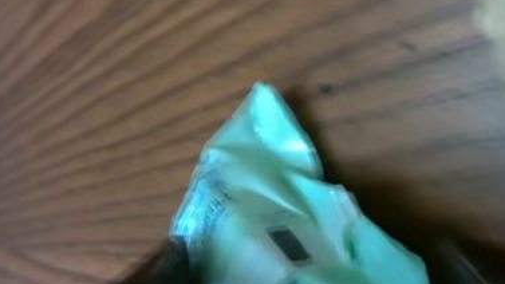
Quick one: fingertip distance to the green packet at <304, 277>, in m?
0.016 m
